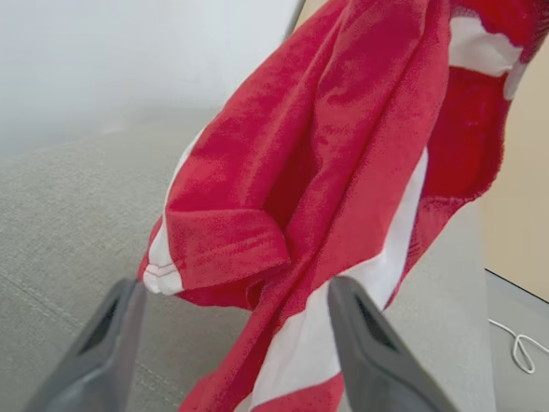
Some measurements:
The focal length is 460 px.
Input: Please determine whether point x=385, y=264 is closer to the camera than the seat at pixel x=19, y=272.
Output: Yes
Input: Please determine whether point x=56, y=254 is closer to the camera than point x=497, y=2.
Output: No
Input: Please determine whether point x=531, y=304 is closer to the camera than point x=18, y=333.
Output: No
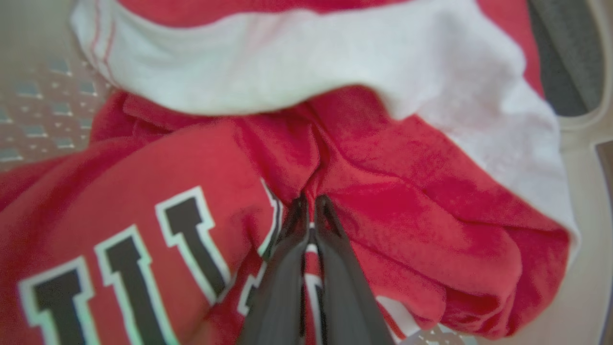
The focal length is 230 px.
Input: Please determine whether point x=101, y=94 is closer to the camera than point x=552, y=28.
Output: Yes
